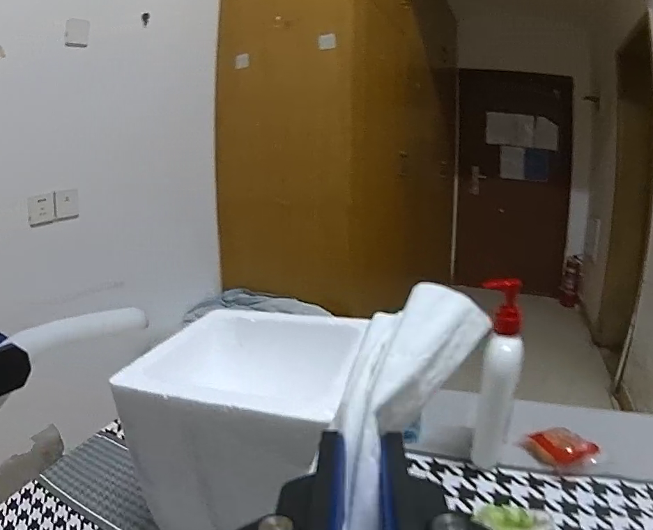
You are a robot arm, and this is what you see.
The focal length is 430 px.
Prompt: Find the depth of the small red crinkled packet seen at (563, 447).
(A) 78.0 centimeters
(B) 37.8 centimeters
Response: B

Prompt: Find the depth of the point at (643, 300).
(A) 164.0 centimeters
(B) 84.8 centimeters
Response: A

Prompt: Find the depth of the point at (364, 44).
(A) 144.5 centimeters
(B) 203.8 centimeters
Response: A

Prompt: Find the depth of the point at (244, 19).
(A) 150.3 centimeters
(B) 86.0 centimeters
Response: A

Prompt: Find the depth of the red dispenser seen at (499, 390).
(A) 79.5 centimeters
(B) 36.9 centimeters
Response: B

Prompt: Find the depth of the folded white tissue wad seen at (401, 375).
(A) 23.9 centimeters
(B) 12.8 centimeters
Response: B

